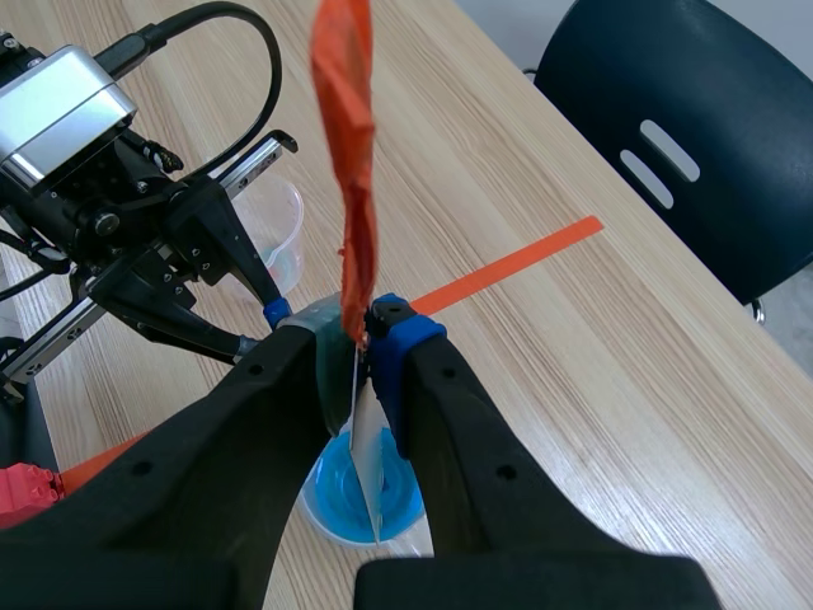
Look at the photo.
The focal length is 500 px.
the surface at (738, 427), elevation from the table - 0 cm
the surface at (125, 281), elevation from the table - 22 cm
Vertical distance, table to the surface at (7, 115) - 29 cm
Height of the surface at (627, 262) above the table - 0 cm
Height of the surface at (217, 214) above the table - 23 cm
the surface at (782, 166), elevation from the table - 2 cm
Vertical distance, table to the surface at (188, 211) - 23 cm
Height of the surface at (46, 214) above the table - 23 cm
